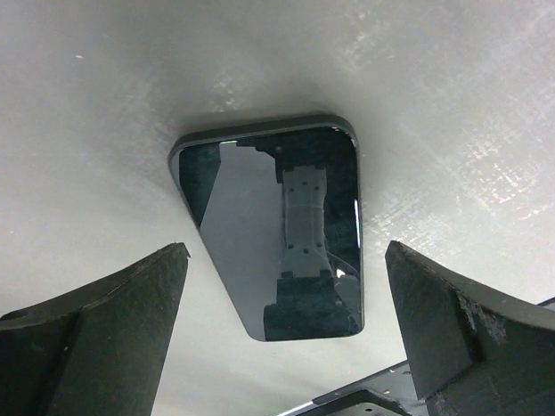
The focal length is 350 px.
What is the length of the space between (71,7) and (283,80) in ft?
0.223

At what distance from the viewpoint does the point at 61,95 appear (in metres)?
0.123

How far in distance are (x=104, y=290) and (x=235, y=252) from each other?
76mm

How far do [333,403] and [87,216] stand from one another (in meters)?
0.252

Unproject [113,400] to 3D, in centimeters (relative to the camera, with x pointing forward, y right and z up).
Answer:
(9.0, -4.3, -5.0)

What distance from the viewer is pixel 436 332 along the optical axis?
9.9cm

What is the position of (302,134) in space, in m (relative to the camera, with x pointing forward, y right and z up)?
(0.123, 0.009, 0.026)

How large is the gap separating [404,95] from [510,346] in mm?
85

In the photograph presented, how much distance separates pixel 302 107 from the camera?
12.4 centimetres

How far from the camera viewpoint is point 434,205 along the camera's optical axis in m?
0.152

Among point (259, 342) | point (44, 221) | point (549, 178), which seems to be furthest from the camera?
point (259, 342)

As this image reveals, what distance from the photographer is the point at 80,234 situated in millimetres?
169

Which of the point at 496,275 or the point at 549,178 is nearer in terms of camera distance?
the point at 549,178

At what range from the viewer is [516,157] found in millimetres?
135

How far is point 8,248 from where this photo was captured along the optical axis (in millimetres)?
178

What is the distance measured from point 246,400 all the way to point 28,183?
246 mm

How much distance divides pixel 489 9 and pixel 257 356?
233 millimetres

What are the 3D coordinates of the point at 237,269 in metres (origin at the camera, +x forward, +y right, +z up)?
(0.173, -0.020, -0.030)

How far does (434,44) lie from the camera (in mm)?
108

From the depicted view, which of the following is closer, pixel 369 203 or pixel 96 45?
pixel 96 45

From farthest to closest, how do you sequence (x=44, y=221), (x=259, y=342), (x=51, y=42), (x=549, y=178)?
(x=259, y=342) → (x=44, y=221) → (x=549, y=178) → (x=51, y=42)

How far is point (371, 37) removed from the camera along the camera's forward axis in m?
0.108

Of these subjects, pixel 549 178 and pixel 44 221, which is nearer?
pixel 549 178
